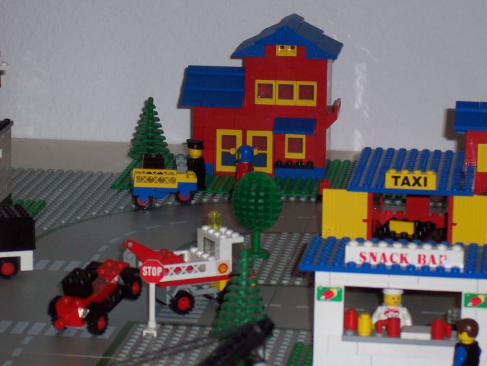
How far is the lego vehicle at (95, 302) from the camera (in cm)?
134.7
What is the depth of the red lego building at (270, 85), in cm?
180.3
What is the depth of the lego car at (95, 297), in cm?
134.7
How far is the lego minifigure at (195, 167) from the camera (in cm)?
173.1
